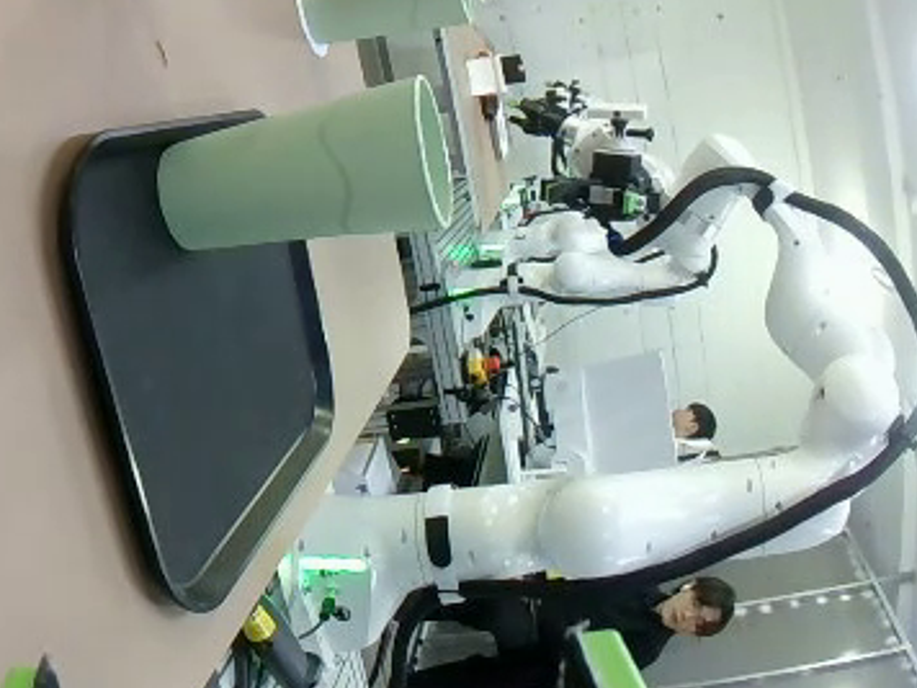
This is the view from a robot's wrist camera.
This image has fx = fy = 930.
* **grip width for the cup at pixel (343,166):** 3in
* **the black tray vs the cup at pixel (343,166) nearer camera:** The cup
* **dist the cup at pixel (343,166) to the black tray at pixel (207,338):** 6in
